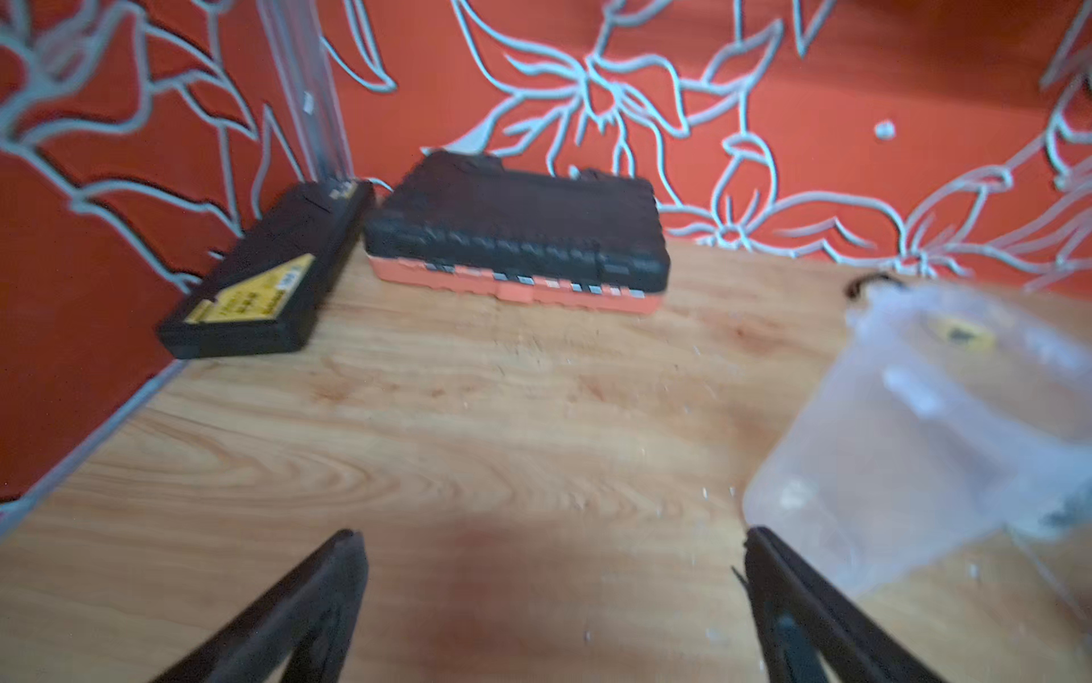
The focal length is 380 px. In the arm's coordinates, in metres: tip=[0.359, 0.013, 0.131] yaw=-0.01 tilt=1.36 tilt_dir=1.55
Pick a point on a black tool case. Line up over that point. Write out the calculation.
Black tool case: pixel (248, 311)
Where the gripper would land: (531, 671)
Offset right in the picture ≈ -0.212 m
Offset up in the picture ≈ 0.178 m
Picture right, in the arm's axes = (cos(yaw), sin(yaw)) = (cos(-0.01), sin(-0.01)) = (1.000, -0.010)
Picture up, in the arm's axes = (-sin(yaw), cos(yaw)) = (0.010, 1.000)
Move = offset right * picture right + offset up * picture up = -0.212 * (1.000, -0.010) + 0.178 * (0.010, 1.000) = (-0.210, 0.180) m
New position = tip + move = (0.359, 0.013) + (-0.210, 0.180) = (0.149, 0.193) m
Length of the move = sqrt((-0.210)^2 + 0.180^2) = 0.277 m
Already lined up (within 0.02 m)? 0.277 >= 0.02, so no
